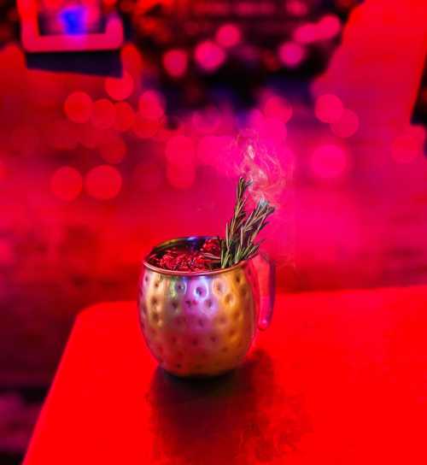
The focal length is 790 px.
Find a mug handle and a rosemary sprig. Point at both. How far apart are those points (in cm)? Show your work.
Mug handle: at (266, 288), depth: about 64.1 cm
Rosemary sprig: at (243, 228), depth: about 58.9 cm
Offset in the image plane: about 5.2 cm
Depth offset = 64.1 - 58.9 = 5.2 cm
Total distance = sqrt(offset in the image plane^2 + depth offset^2) = sqrt(5.2^2 + 5.2^2) = 7.4 cm
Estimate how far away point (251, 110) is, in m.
0.801
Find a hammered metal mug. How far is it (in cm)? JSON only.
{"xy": [205, 313], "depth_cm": 55.6}
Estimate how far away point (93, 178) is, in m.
0.822
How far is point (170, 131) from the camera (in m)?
0.806
